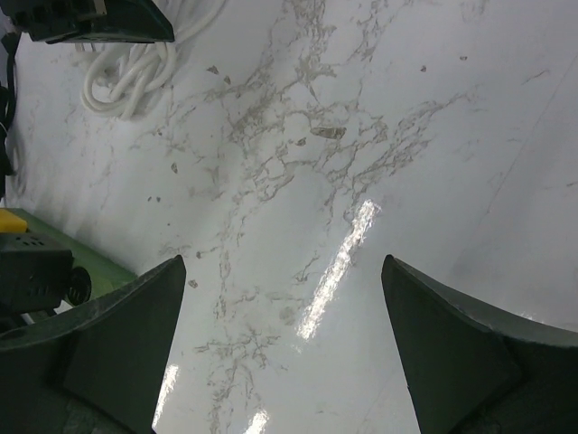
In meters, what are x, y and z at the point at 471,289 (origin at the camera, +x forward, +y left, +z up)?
(0.201, -0.106, -0.041)

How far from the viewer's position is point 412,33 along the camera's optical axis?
224 mm

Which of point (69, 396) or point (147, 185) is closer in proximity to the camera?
point (69, 396)

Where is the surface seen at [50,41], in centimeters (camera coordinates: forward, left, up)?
(22.7, 15.4, 11.4)

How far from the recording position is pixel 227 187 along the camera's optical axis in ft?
0.95

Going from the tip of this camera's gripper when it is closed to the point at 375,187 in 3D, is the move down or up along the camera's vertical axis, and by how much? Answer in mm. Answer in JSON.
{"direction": "up", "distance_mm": 40}

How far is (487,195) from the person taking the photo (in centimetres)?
20.0

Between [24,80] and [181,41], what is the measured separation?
27.8 cm

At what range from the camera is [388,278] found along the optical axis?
0.463 ft

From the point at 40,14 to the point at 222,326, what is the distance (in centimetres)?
24.4

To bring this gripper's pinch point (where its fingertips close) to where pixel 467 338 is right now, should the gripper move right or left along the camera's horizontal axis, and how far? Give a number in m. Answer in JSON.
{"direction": "right", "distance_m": 0.043}

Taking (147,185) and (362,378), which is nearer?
(362,378)

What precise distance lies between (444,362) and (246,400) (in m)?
0.22

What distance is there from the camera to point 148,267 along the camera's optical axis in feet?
1.07

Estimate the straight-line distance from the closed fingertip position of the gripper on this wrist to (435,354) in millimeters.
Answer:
70

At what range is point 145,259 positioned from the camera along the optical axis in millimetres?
330

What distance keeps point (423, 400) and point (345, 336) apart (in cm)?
13.1

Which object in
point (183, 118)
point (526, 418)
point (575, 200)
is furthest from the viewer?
point (183, 118)

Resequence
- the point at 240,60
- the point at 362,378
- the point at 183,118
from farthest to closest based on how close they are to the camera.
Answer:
the point at 183,118, the point at 240,60, the point at 362,378

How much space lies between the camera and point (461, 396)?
0.08m

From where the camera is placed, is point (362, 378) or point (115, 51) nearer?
point (362, 378)

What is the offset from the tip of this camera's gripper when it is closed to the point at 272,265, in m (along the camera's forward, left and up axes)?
(0.116, 0.009, -0.015)

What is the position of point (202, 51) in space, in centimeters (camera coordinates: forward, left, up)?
(30.9, 7.5, 14.6)

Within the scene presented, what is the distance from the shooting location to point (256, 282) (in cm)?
27.1

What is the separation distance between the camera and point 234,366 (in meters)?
0.28

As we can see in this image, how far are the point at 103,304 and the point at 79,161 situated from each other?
352 mm

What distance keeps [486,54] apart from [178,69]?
0.819 feet
